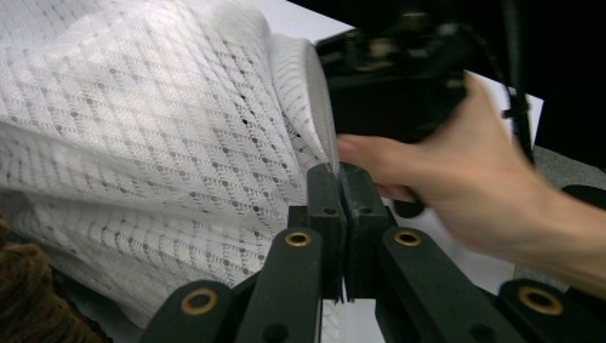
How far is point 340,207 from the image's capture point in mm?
82

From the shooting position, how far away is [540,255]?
146mm

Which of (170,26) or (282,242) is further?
(170,26)

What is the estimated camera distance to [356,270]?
75mm

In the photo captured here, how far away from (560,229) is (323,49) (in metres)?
0.14

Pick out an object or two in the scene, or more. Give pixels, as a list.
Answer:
- cloth (142,143)

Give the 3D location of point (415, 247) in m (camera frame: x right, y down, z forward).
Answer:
(0.023, 0.016, 0.064)

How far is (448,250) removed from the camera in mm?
214

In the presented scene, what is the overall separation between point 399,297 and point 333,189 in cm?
3.5

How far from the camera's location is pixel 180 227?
114mm

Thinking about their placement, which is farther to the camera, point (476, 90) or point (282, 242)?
point (476, 90)

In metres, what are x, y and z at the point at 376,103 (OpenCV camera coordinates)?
(0.029, -0.027, 0.122)

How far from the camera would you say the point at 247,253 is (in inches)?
4.38

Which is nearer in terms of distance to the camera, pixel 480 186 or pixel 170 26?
pixel 170 26

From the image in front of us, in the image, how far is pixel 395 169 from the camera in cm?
13.0

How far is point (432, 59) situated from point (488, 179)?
60mm

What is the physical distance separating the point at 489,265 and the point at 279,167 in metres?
0.18

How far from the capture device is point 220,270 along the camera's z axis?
109 mm
